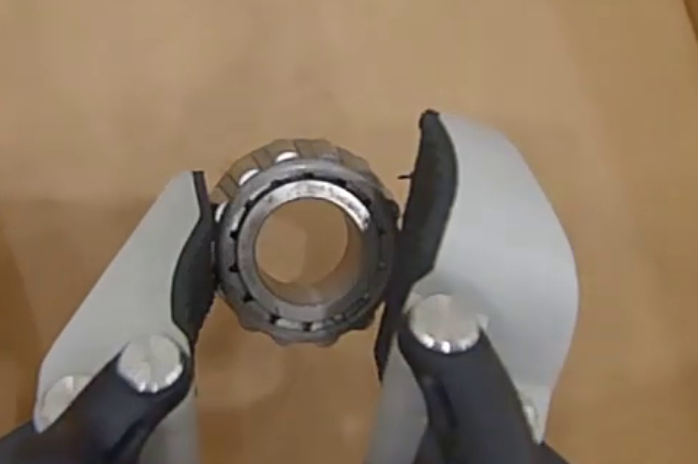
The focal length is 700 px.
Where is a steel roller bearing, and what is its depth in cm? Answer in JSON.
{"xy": [279, 173], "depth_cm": 11.6}
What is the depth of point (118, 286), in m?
0.100
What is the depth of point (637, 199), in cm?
16.8
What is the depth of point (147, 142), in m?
0.164
